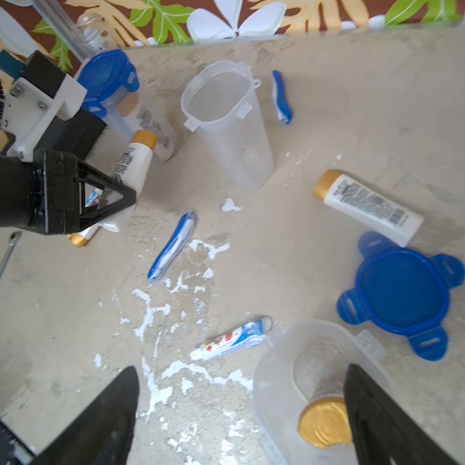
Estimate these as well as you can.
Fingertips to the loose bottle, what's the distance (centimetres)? ~25.6 cm
